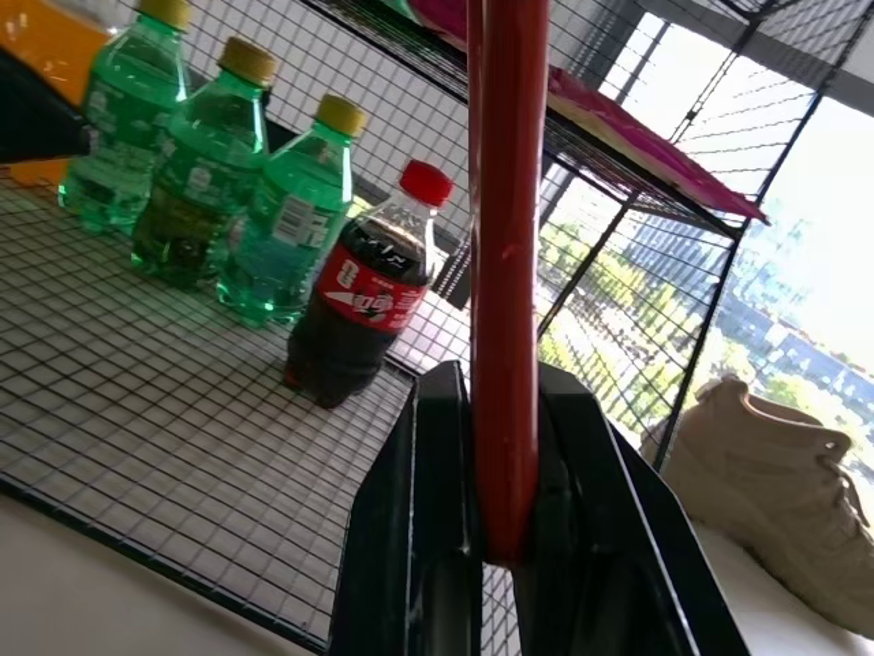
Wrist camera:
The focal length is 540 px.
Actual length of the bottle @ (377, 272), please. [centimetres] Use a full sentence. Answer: The physical length of the bottle @ (377, 272) comes to roughly 15.1 cm.
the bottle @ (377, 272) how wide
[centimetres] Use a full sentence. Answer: For the bottle @ (377, 272), the width is 5.8 cm.
